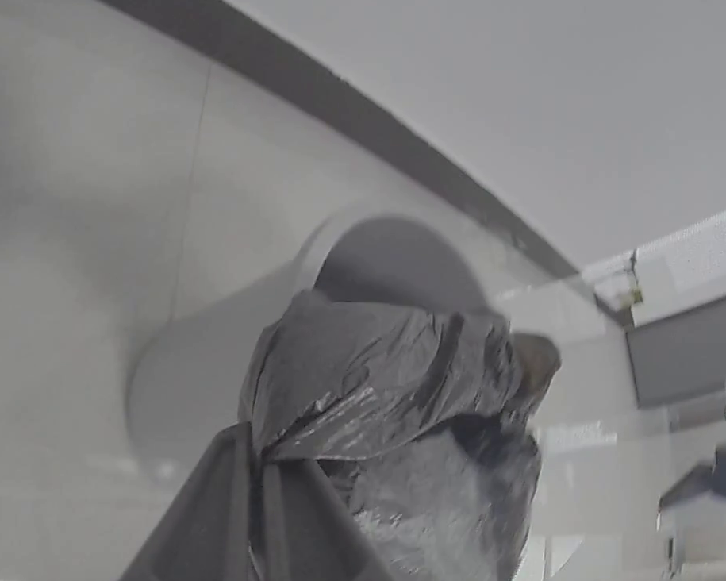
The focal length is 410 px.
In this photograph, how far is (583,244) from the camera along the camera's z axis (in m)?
1.179

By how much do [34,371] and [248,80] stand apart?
1.525ft

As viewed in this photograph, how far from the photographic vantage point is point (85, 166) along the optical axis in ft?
1.012

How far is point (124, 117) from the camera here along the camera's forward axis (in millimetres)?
352

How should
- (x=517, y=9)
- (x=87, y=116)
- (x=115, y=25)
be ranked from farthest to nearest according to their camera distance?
(x=517, y=9) → (x=115, y=25) → (x=87, y=116)

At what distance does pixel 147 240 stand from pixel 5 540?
0.282 m

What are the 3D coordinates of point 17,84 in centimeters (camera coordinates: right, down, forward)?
(-31.7, -18.7, 26.1)

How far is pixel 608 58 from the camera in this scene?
551 millimetres

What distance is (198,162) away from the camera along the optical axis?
416 mm

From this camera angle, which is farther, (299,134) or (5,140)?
(299,134)

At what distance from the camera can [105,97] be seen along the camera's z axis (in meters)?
0.337

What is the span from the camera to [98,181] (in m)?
0.318

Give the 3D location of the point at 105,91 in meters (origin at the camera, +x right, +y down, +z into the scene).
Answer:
(-0.263, -0.205, 0.338)

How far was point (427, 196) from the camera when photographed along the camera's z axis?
829 millimetres

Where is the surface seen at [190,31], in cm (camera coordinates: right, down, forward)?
(-20.7, -32.7, 42.0)

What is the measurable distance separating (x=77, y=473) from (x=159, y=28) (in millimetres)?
505

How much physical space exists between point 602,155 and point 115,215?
895 millimetres

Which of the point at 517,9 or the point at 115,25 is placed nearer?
the point at 115,25

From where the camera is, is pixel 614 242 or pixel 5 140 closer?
pixel 5 140

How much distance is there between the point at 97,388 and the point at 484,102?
2.132 feet

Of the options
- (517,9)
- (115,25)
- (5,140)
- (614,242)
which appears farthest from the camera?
(614,242)

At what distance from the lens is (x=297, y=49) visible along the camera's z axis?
19.01 inches

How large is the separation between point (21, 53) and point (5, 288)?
24.7cm
